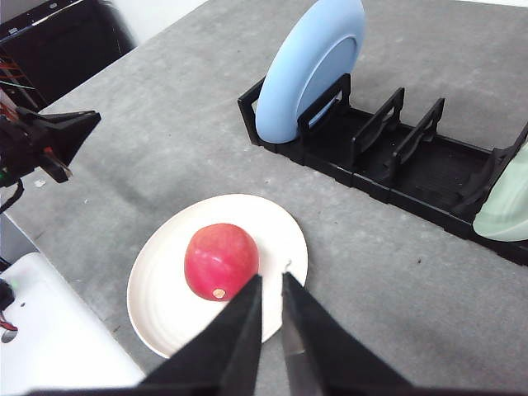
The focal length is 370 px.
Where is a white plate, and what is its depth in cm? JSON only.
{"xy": [167, 313], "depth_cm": 39.8}
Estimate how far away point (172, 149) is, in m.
0.594
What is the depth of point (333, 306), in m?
0.374
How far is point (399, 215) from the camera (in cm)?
42.4
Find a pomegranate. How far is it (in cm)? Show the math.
Position in the image: (223, 252)
Edge pixels: (190, 288), (246, 232)
Size in pixels = √((246 − 190)² + (288 − 232)²) = 79 px
Real size ≈ 7.7 cm
Depth = focal length × real size / size in pixels = 370 × 7.7 / 79 = 36.1 cm
